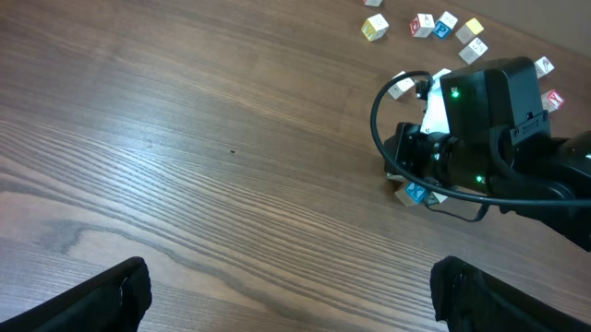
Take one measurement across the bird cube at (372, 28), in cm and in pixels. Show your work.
Real span ~ 4.2 cm
Edges: (364, 34), (385, 20)
Span in the image = sqrt((385 - 364)**2 + (34 - 20)**2) = 25 px
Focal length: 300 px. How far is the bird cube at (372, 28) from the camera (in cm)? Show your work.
Distance = focal length * real span / span in the image = 300 * 4.2 / 25 = 50.4 cm
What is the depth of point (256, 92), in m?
0.477
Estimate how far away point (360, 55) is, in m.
0.533
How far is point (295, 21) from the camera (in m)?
0.528
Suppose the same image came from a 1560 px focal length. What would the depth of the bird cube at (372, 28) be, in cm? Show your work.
Distance = focal length * real span / span in the image = 1560 * 4.2 / 25 = 262.1 cm
